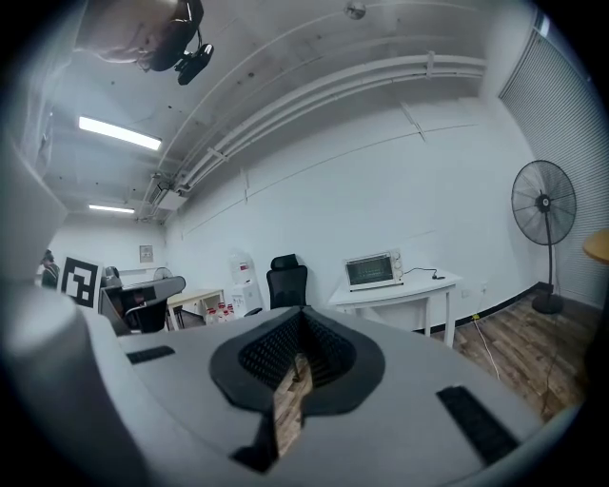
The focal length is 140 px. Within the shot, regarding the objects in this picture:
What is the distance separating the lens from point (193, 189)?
9.877 feet

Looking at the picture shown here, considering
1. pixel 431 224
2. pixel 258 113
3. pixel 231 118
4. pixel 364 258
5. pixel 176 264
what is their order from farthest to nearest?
pixel 176 264, pixel 231 118, pixel 258 113, pixel 431 224, pixel 364 258

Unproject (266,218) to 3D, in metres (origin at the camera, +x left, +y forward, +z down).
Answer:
(0.497, 1.908, -0.263)

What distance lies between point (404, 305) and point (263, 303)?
1763mm

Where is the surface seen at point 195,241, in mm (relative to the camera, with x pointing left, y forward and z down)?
(2414, 2774, 80)

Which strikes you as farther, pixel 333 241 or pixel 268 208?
pixel 268 208

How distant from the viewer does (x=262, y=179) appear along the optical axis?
1986 millimetres

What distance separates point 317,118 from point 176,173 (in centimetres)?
287.0

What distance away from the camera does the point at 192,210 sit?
9.573ft

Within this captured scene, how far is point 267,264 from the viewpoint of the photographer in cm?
187.5

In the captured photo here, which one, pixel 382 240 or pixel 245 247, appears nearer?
pixel 382 240

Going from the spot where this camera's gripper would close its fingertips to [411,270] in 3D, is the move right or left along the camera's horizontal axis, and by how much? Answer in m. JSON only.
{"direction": "right", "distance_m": 1.000}

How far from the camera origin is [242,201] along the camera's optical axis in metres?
2.139

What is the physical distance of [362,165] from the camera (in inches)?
55.33

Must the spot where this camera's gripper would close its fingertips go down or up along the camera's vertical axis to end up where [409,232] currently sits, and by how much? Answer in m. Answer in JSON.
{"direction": "up", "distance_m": 0.101}

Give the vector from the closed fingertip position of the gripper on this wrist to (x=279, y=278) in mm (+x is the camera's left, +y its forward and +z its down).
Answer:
(278, 1534, 426)

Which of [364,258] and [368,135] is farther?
[368,135]

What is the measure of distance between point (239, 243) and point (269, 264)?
66.2cm

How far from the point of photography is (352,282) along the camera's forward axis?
1.011 metres

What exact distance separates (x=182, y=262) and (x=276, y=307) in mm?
3336

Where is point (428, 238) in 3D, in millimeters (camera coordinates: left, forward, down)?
(-1200, 1120, 7)

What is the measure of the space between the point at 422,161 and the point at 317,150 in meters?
1.217

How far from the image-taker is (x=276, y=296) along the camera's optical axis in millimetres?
1569

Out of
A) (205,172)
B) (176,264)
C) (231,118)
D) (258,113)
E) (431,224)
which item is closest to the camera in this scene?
(431,224)

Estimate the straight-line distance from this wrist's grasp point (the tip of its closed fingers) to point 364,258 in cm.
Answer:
97.0

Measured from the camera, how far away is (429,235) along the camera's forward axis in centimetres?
111.6

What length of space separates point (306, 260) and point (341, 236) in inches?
18.81
